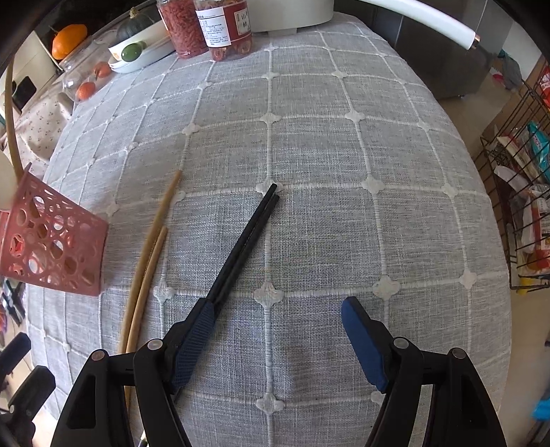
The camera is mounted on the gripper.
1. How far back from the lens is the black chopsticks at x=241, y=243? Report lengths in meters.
Its depth is about 0.132 meters.
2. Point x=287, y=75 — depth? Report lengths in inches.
Somewhere near 7.4 inches.
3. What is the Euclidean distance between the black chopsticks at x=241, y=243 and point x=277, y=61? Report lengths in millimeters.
About 211 millimeters, straight-line.
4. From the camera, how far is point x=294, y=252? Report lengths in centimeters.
Somewhere near 12.9 centimeters.
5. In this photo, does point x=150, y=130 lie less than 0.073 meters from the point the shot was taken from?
no
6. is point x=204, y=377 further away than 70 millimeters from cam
yes
